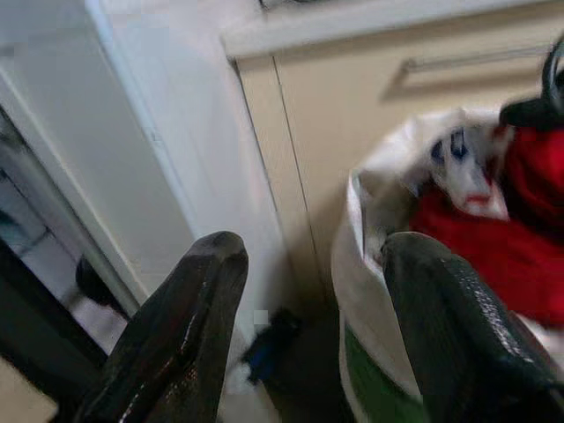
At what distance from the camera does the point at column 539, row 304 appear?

0.238 metres

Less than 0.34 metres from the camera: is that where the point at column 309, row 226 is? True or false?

false

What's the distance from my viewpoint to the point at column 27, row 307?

0.397 metres

